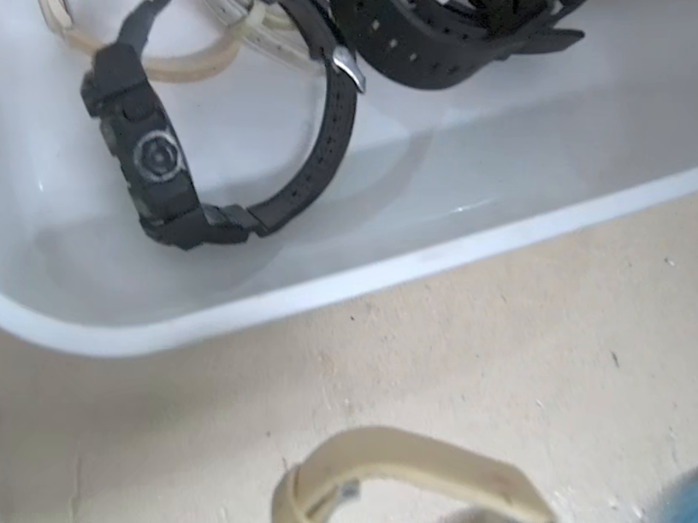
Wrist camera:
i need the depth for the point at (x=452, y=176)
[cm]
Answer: Maybe 20.8 centimetres.
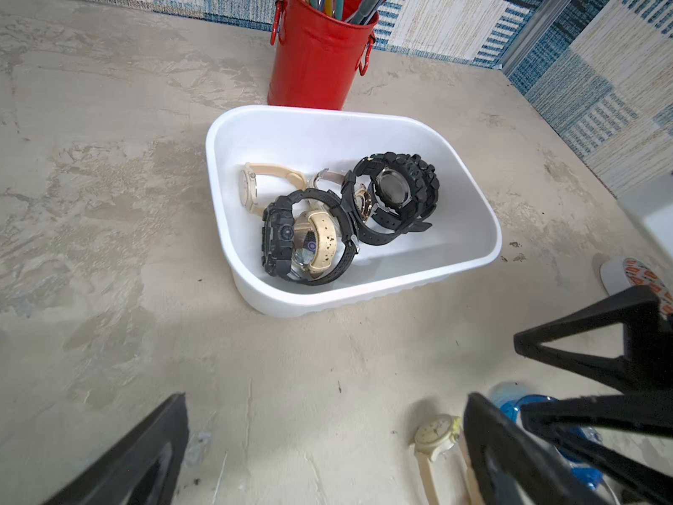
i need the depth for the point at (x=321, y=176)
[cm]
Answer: Maybe 28.4 centimetres.
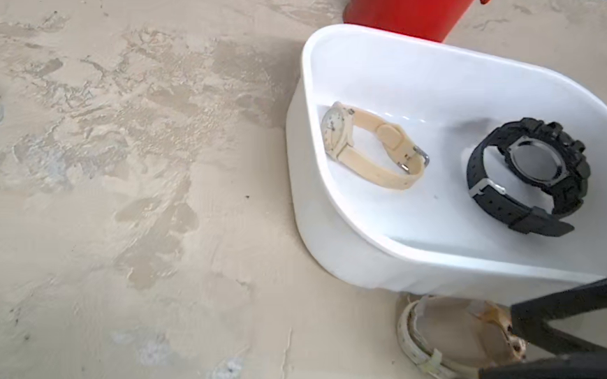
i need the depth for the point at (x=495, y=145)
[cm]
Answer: Maybe 37.7 centimetres.
